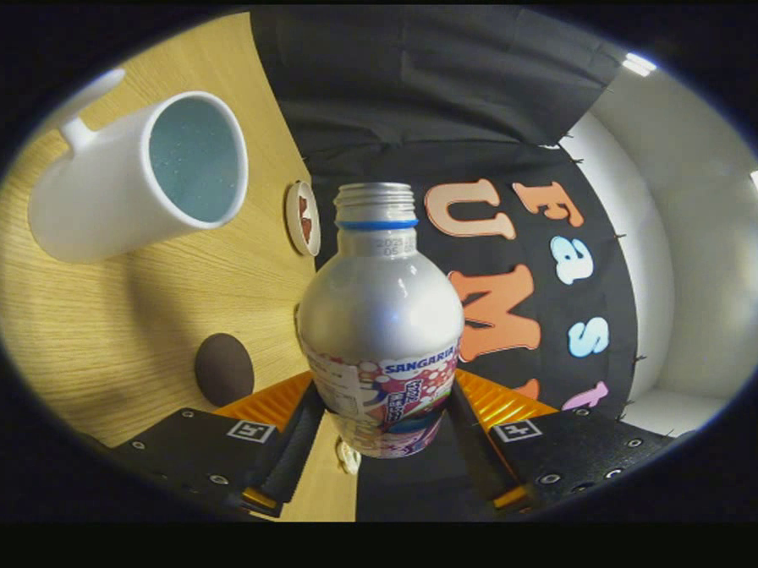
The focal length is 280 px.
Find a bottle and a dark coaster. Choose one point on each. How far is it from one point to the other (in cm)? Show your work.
Bottle: at (380, 319), depth ≈ 8.7 cm
Dark coaster: at (222, 362), depth ≈ 24.3 cm
Difference across the image ≈ 18.6 cm
Depth difference = 24.3 - 8.7 = 15.6 cm
Straight-line distance = √(difference across the image² + depth difference²) = √(18.6² + 15.6²) = 24.3 cm
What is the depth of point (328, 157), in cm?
89.5
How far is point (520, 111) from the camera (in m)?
0.821
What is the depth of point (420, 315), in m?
0.090
